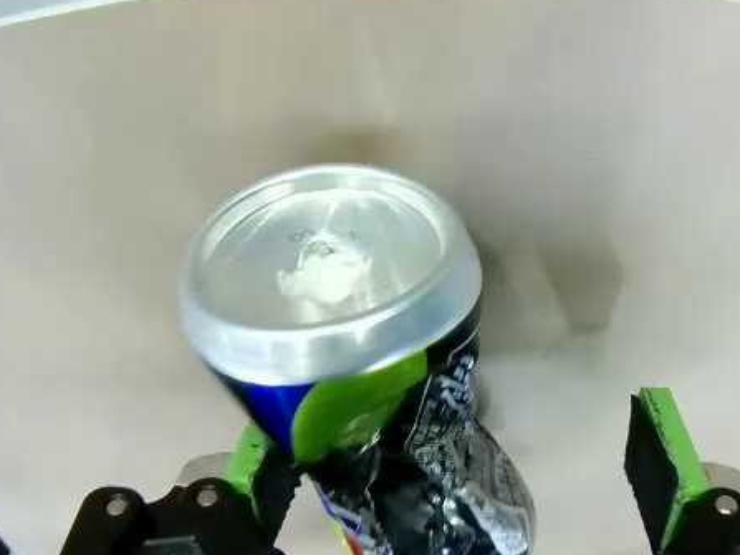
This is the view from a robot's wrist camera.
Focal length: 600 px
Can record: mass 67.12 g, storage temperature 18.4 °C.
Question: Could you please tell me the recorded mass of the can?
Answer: The recorded mass of the can is 67.12 g.

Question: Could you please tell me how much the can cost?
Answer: I'm sorry, but I can't tell the can's price from a photo.

Question: Work out how far the spot at (182, 365) is from the camera's viewpoint. I need it in cm. Answer in JSON.
Answer: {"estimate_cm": 15.3}

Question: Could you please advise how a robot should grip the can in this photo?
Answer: Gently, avoiding sharp edges

Question: How far back from the lens is the spot at (323, 10), in cm? Answer in JSON.
Answer: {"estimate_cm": 10.2}

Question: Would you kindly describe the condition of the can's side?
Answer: The can's side is crumpled and dented.

